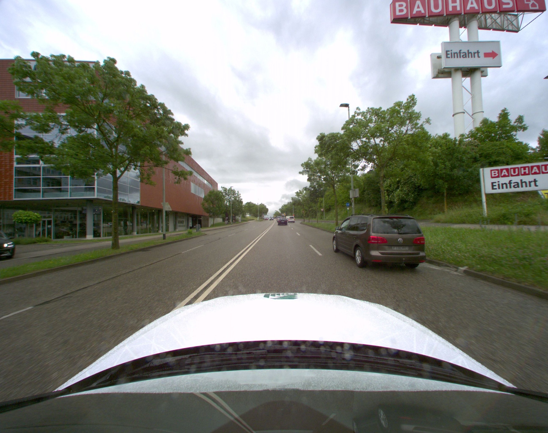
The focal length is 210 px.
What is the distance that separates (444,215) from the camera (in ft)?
47.8

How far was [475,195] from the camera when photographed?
792 inches

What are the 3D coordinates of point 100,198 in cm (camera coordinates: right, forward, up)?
(-1805, 2085, 171)

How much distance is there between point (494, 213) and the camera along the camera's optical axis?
1122 cm

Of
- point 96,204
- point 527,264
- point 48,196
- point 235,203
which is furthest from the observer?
point 235,203

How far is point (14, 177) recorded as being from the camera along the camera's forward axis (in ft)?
64.6

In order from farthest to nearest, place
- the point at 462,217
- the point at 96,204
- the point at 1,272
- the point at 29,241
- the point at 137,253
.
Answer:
the point at 96,204, the point at 29,241, the point at 462,217, the point at 137,253, the point at 1,272

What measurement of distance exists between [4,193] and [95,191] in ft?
26.2

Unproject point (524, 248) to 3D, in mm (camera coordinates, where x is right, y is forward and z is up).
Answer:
(6150, 5107, -813)

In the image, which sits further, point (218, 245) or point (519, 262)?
point (218, 245)

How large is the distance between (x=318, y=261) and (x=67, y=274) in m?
8.43

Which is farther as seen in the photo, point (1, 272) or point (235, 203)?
point (235, 203)

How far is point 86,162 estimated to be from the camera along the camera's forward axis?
31.3 feet

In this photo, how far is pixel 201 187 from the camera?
58.6m

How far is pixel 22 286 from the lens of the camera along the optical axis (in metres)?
5.53

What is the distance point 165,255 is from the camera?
9.62 meters

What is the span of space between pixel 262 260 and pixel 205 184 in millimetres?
61318

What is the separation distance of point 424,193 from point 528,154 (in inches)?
361

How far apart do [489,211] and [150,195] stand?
3641cm

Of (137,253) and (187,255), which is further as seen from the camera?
(137,253)

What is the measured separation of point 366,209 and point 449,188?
14948 millimetres

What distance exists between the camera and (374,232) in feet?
18.0

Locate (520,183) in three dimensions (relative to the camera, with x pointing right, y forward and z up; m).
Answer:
(13.56, 11.45, 1.77)
